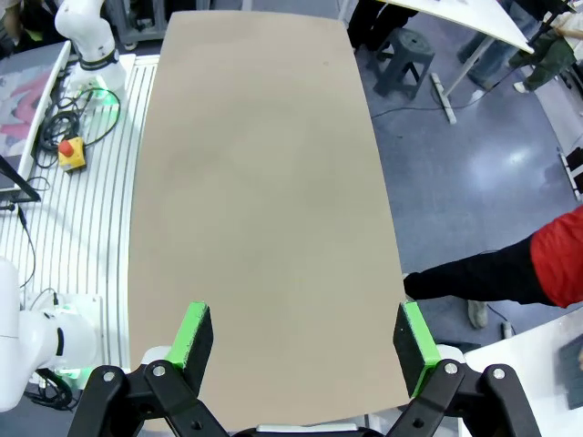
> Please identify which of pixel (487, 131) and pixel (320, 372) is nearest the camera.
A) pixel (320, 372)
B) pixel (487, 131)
A
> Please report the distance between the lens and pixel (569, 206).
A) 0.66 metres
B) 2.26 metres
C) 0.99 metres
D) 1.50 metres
B
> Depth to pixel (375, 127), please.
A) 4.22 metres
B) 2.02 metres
B
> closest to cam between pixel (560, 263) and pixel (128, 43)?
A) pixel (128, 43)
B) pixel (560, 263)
B
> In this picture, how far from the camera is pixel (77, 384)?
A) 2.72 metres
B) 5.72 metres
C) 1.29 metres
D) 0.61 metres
D
